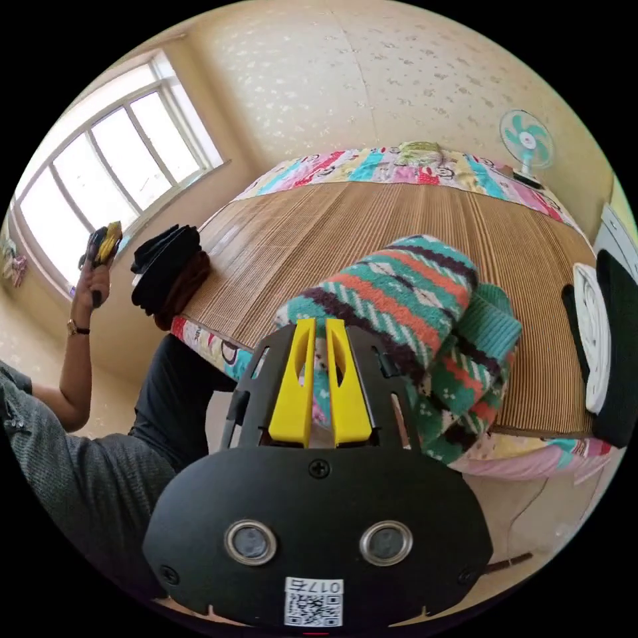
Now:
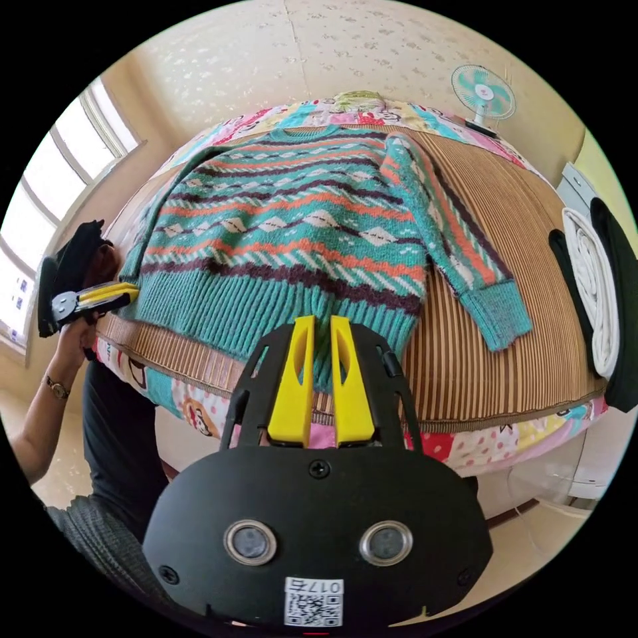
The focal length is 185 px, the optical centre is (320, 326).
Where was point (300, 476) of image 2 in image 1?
on the gripper
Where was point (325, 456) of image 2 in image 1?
on the gripper
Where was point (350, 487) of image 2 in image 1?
on the gripper
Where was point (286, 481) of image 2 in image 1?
on the gripper
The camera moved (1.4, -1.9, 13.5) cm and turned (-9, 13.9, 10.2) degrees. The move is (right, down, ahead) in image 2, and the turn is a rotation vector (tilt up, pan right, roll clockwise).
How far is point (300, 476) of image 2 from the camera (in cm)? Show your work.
Match in image 1: it moves with the camera, so can't triangulate
Depth: about 4.2 cm
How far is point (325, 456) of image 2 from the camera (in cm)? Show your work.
Match in image 1: it moves with the camera, so can't triangulate
Depth: about 4.8 cm
